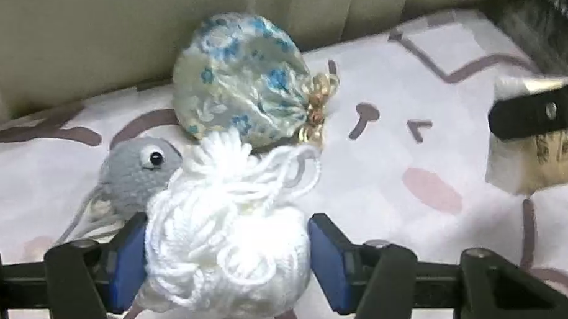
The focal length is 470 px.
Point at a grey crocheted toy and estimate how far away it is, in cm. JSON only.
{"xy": [139, 172], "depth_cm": 24.2}
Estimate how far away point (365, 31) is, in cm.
39.8
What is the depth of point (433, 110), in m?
0.340
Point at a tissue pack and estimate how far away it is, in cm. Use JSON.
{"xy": [543, 160], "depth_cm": 18.5}
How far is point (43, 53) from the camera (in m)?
0.274
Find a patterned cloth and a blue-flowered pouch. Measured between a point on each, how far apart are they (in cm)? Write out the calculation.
Patterned cloth: at (431, 222), depth ~ 27.7 cm
Blue-flowered pouch: at (242, 85), depth ~ 29.4 cm
Difference across the image ~ 15.2 cm
Depth difference = 29.4 - 27.7 = 1.7 cm
Distance = sqrt(difference across the image**2 + depth difference**2) = sqrt(15.2**2 + 1.7**2) = 15.3 cm
